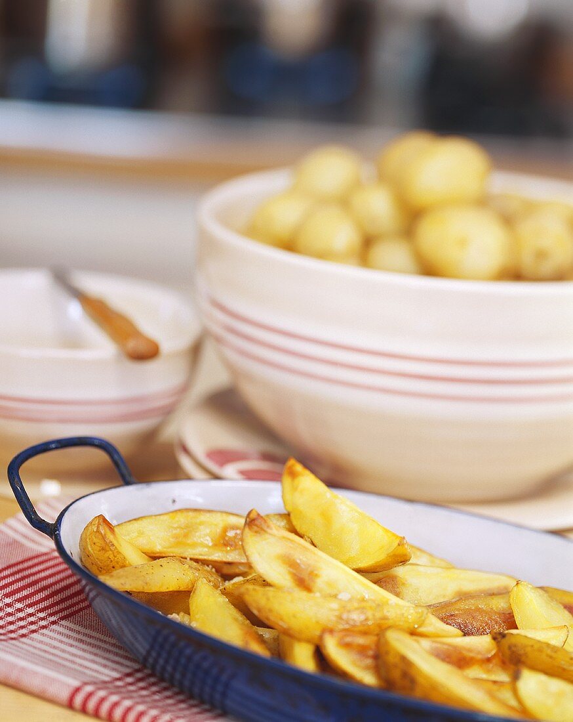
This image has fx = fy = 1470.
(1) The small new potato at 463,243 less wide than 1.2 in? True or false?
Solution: False
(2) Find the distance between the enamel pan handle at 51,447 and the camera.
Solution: 27.8 in
